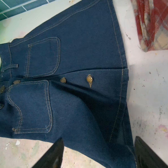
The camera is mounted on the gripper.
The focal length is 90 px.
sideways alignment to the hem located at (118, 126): Right: 46 millimeters.
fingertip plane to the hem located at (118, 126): 81 millimeters.
